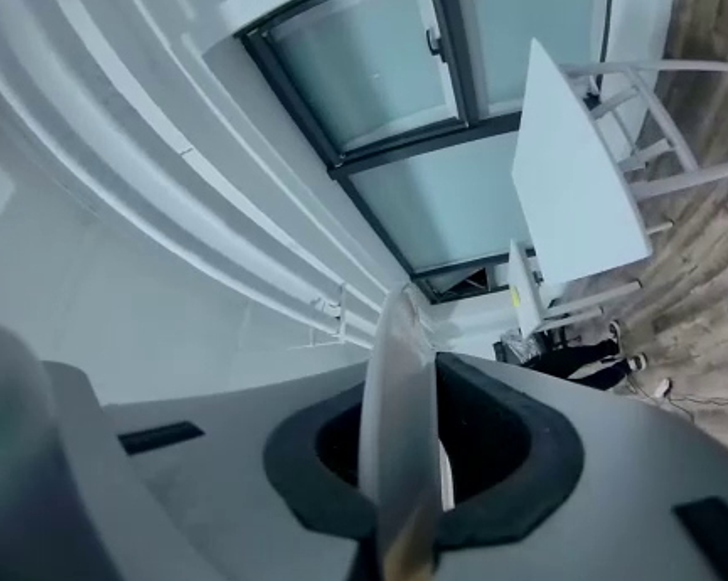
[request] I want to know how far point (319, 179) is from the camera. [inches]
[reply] 57.7 inches
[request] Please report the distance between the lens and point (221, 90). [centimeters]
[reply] 82.2 centimeters
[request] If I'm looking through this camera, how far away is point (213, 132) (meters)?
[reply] 1.016 meters
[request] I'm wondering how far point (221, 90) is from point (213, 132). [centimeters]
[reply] 23.7 centimeters
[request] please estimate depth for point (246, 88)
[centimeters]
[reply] 92.0 centimeters
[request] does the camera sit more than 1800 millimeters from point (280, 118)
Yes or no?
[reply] no
